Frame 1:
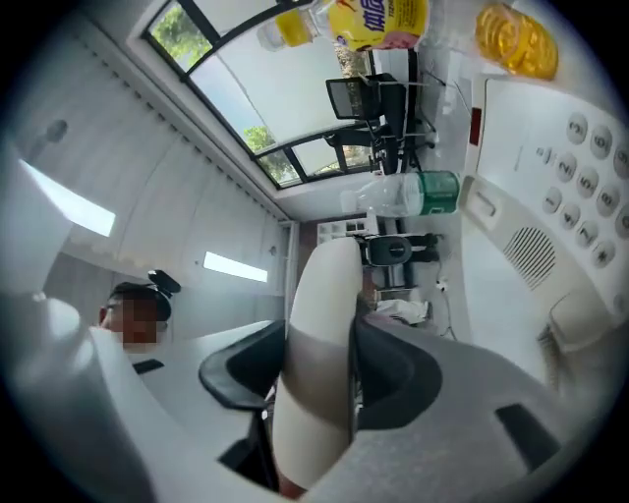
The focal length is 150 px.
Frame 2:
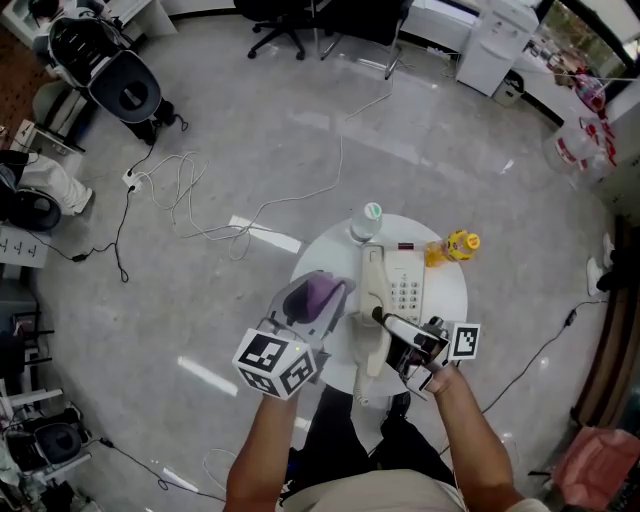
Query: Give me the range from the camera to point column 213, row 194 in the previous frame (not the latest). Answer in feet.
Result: ~6.4 ft
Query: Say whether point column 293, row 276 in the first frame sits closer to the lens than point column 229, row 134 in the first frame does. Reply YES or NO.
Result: NO
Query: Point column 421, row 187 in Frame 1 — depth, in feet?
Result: ~0.5 ft
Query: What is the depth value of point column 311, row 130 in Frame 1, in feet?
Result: ~6.2 ft
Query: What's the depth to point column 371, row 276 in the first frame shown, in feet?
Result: ~9.7 ft
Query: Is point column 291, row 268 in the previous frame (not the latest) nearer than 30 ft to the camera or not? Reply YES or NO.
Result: YES
